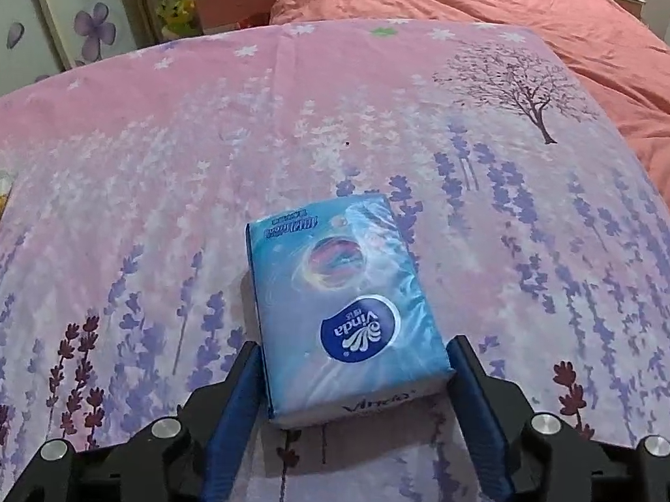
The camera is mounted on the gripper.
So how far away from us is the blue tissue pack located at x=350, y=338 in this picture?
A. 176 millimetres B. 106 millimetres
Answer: B. 106 millimetres
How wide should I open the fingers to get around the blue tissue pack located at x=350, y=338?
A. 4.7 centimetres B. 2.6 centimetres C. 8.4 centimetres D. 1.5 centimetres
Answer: A. 4.7 centimetres
